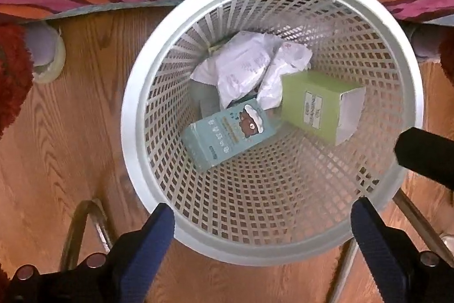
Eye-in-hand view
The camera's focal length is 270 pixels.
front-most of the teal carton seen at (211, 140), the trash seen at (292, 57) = The teal carton
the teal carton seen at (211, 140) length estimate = 87 mm
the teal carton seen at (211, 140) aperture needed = 44 mm
